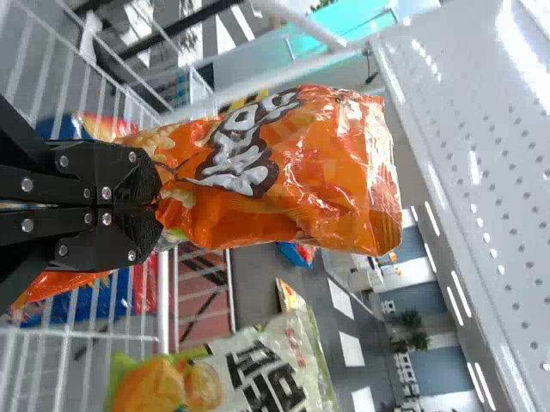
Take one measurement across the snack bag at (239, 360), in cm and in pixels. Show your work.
Real size ≈ 21.0 cm
Edges: (112, 360), (324, 360)
Size in the image = 324 - 112 = 212 px
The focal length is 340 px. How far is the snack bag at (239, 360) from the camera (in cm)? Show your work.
Distance from the camera = focal length · real size / size in the image = 340 · 21.0 / 212 = 33.7 cm
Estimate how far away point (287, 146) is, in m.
0.151
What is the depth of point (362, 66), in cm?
180.4
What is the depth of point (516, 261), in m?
0.298
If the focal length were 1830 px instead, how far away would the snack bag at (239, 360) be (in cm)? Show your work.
Distance from the camera = focal length · real size / size in the image = 1830 · 21.0 / 212 = 181.3 cm
